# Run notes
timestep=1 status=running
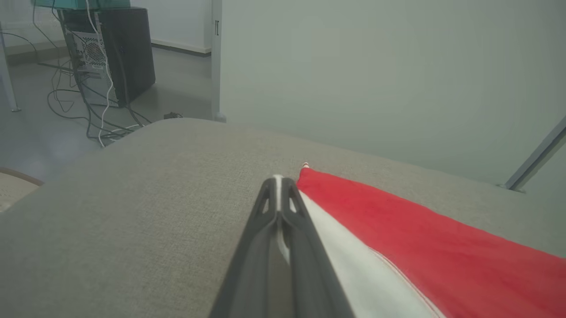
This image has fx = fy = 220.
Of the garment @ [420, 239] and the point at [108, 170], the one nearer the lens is the garment @ [420, 239].
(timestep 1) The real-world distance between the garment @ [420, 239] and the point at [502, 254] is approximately 0.088m.
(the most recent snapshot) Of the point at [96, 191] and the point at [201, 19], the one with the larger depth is the point at [201, 19].
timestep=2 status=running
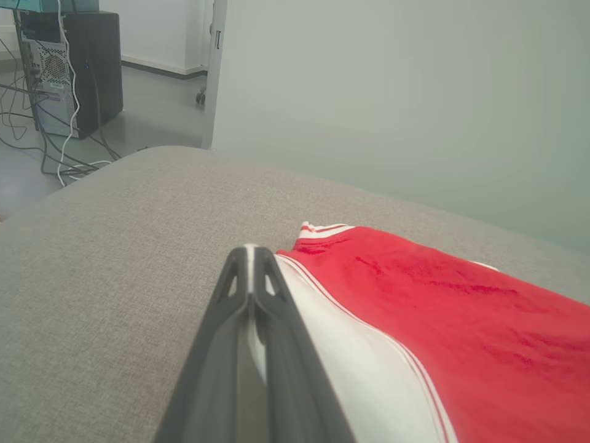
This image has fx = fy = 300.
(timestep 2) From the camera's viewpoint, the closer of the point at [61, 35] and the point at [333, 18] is the point at [333, 18].
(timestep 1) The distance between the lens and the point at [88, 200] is 0.212m.
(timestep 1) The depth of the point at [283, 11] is 0.524m.
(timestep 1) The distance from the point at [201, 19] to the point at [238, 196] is 2.666m.
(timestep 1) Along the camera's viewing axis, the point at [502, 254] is 0.207m out.
